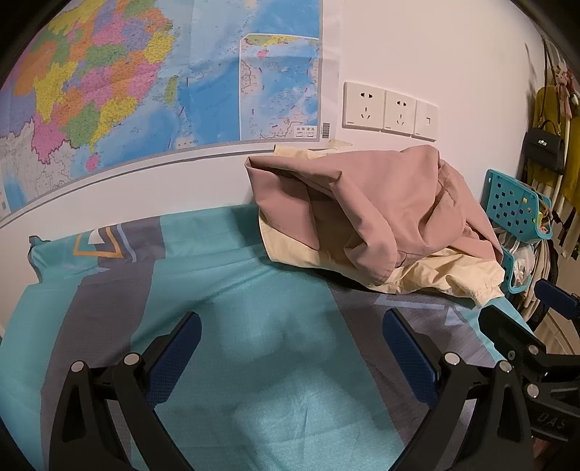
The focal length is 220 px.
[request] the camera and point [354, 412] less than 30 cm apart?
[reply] yes
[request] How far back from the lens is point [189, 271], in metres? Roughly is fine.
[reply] Estimated at 0.29 m.
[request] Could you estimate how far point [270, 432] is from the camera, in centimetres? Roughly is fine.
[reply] Depth: 14 cm.
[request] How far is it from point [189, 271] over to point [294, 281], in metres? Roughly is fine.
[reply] ~0.15 m
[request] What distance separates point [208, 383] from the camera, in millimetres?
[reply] Close to 172 mm.
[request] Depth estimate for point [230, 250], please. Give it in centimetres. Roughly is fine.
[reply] Maybe 34 cm.
